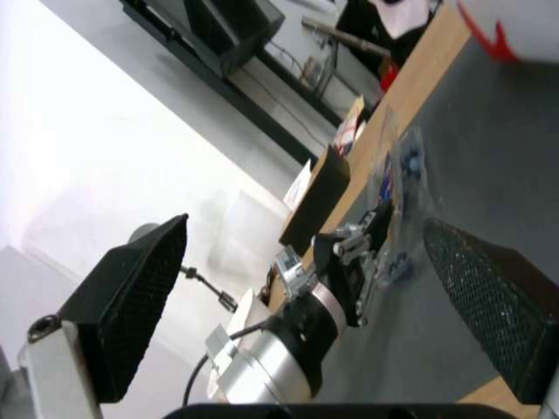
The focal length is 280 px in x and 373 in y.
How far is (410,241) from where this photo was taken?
0.367 metres

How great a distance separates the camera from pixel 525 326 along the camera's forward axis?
71mm

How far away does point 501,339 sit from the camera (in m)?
0.078

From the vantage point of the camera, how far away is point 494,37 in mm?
284

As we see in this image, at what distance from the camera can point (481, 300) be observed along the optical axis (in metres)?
0.086

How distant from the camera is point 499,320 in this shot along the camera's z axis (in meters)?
0.079
